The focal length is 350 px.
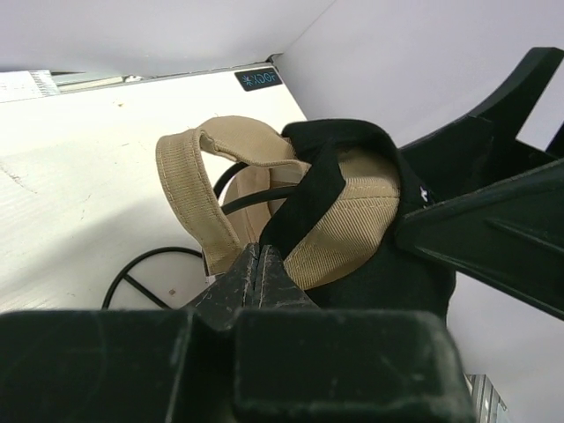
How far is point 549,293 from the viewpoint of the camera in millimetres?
135

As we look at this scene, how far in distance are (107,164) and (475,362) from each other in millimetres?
749

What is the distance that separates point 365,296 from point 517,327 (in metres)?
0.631

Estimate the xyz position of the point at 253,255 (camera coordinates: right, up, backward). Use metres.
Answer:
(-0.008, -0.015, -0.128)

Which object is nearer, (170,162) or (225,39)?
(170,162)

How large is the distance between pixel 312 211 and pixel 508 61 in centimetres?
49.2

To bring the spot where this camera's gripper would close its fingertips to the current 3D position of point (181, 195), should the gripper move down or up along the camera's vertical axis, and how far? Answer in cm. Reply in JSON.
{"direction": "up", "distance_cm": 2.5}

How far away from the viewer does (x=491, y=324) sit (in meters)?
0.636

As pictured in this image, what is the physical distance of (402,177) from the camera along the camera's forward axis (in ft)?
0.510

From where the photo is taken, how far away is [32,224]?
0.275 m

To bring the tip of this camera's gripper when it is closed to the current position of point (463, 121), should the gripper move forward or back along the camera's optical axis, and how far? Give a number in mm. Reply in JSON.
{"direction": "forward", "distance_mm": 54}

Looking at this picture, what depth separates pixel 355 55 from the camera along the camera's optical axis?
57.8 centimetres

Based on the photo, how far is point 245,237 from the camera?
0.173 m

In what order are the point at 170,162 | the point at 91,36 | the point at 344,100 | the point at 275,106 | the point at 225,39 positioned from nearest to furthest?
1. the point at 170,162
2. the point at 91,36
3. the point at 225,39
4. the point at 275,106
5. the point at 344,100

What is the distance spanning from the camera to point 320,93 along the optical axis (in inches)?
25.10

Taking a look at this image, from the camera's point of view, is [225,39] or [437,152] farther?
[225,39]

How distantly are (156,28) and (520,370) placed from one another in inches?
32.15

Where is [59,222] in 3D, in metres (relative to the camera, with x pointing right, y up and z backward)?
(-0.182, -0.006, -0.289)

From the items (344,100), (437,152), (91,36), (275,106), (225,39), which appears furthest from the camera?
(344,100)

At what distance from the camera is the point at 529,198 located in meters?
0.125

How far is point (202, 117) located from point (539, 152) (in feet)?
1.190

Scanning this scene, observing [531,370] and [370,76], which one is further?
[531,370]

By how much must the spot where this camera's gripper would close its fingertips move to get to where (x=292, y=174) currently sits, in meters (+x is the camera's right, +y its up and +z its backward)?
(0.013, 0.036, -0.018)

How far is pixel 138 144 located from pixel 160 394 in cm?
37.2

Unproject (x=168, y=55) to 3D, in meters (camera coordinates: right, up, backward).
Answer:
(-0.136, 0.203, -0.438)

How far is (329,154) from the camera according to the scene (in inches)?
5.79

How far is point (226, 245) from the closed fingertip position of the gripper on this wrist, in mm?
16
